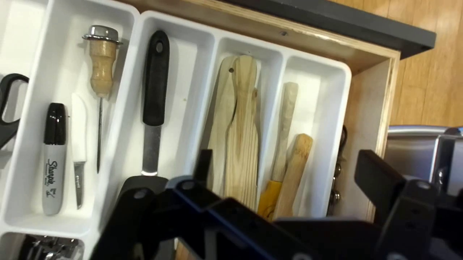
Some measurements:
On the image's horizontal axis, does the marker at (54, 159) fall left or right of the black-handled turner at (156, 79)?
left
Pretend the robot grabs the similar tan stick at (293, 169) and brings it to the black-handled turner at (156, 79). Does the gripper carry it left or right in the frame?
left
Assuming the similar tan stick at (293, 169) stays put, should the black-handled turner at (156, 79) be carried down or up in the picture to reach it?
down
